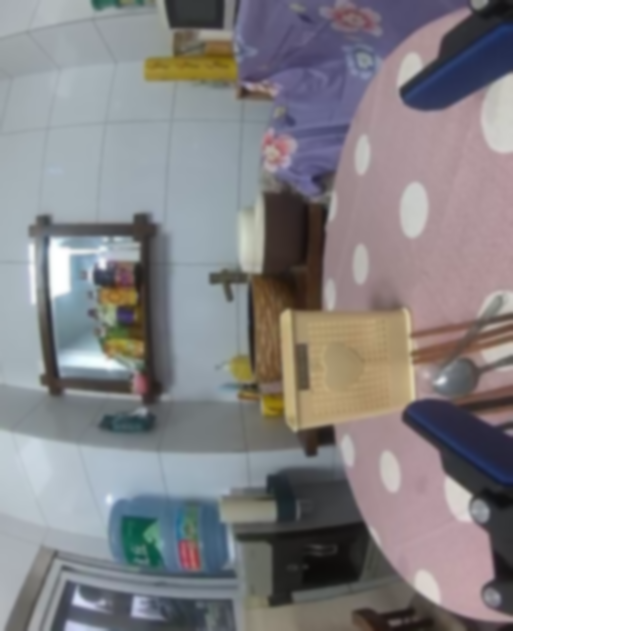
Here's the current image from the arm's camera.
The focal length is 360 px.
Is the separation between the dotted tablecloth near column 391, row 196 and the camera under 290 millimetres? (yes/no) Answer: No
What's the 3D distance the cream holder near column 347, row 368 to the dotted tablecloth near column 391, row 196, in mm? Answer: 242 millimetres
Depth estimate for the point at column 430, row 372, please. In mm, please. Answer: 366 millimetres
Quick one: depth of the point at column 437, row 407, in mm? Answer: 98 millimetres
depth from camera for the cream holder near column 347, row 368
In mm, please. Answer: 416 millimetres
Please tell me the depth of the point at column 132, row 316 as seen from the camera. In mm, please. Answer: 1366 millimetres
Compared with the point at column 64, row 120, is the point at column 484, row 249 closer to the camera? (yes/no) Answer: Yes
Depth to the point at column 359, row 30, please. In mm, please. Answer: 656 millimetres
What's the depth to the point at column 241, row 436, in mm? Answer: 1269 millimetres
